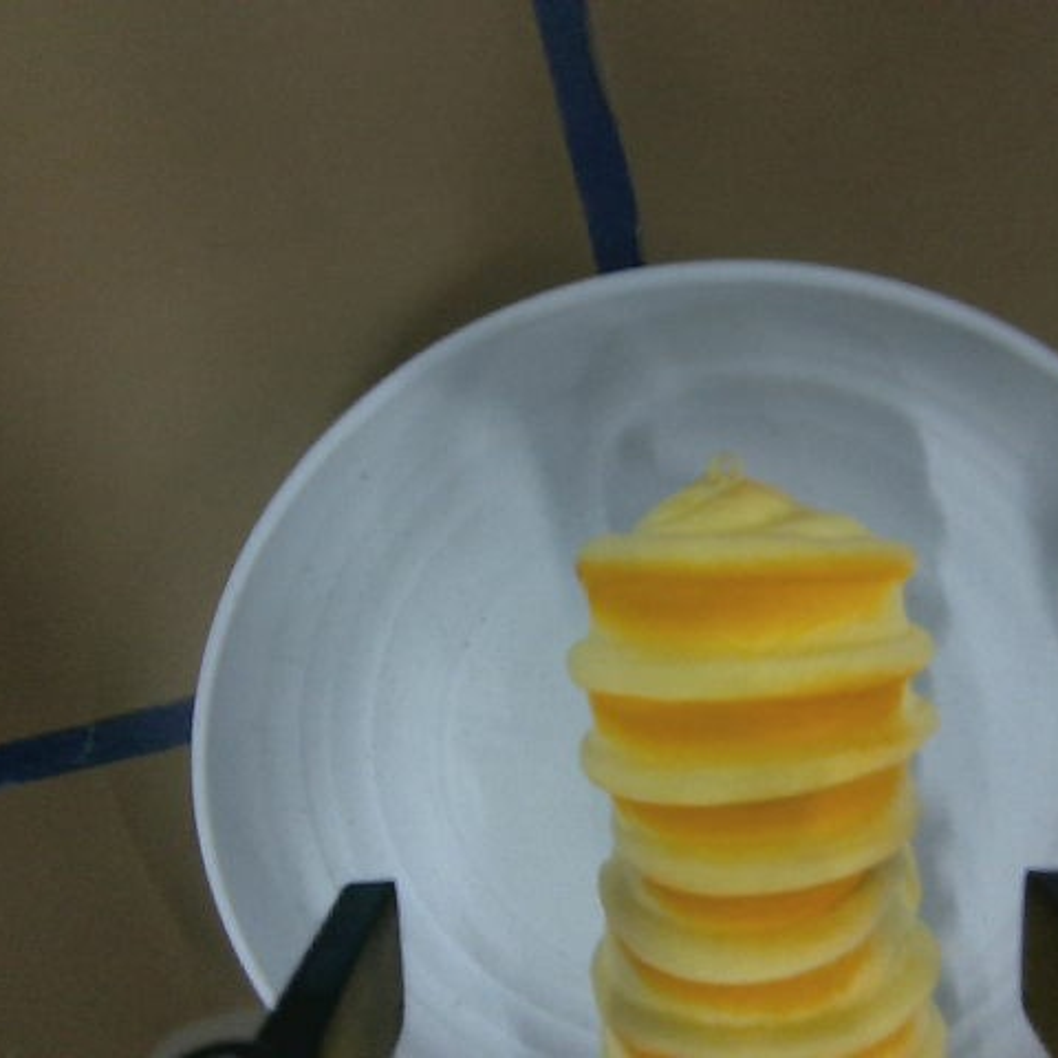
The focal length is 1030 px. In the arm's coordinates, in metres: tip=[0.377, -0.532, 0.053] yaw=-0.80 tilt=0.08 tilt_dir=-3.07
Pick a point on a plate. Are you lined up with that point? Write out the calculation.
Plate: at (391, 726)
Going straight down, the gripper lands at: (703, 879)
Gap right in the picture ≈ -0.064 m
Gap up in the picture ≈ 0.008 m
Picture right, in the arm's axes = (cos(yaw), sin(yaw)) = (cos(-0.80), sin(-0.80)) = (0.697, -0.717)
Picture up, in the arm's axes = (-sin(yaw), cos(yaw)) = (0.717, 0.697)
Move = gap right × picture right + gap up × picture up = -0.064 × (0.697, -0.717) + 0.008 × (0.717, 0.697) = (-0.039, 0.051) m
Target = tip + move = (0.377, -0.532) + (-0.039, 0.051) = (0.338, -0.481) m
Length of the move = √((-0.039)² + 0.051²) = 0.064 m
Lined up (within 0.02 m)? 0.064 ≥ 0.02, so no
